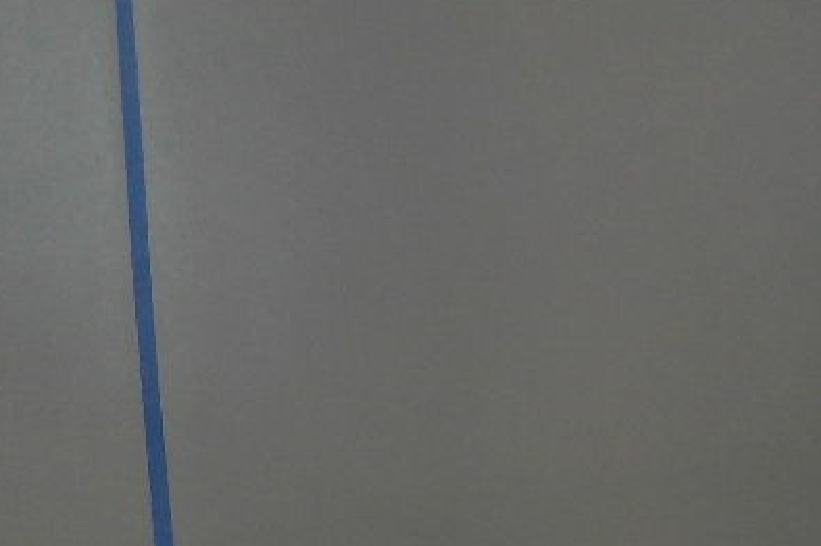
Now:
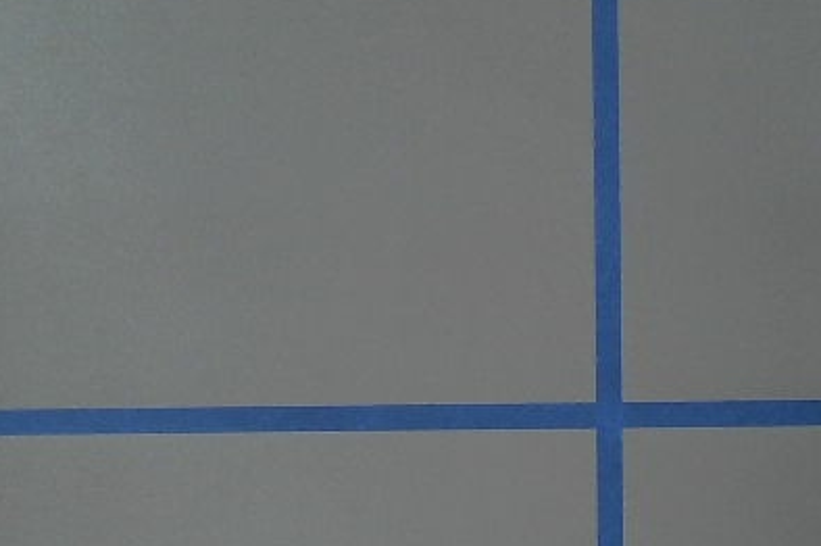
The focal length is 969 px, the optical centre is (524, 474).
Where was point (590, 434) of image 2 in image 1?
out of view
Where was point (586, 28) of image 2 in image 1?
[139, 401]
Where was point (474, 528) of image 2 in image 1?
out of view
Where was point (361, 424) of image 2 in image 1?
out of view
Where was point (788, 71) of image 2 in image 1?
[286, 413]
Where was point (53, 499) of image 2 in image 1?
out of view
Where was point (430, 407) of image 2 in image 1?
out of view
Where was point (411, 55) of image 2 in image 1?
[23, 440]
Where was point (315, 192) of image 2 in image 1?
out of view
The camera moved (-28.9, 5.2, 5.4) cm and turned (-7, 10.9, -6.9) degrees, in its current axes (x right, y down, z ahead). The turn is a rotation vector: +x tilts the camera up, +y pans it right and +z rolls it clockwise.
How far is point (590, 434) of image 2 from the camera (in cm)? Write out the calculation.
Match in image 1: out of view, so can't triangulate
Depth by eye ≈ 37.5 cm
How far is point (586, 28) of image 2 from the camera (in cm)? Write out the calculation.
Match in image 1: (139, 401)
Lens distortion: small
With the camera's turn undone = (139, 401) rotated by (7, -10.9, 6.9) degrees = (-85, 202)
Parallax in x = -85 − 586 = -671 px
Pixels from centre = -85 − 524 = -609 px
Depth = (focal length × move right − pixels from centre × move ahead) ÷ parallax = (969 × (-28.9) − (-609) × 5.4) ÷ (-671) = (-28004.1 − (-3288.6)) ÷ (-671) = -24715.5 ÷ (-671) = 36.8 cm
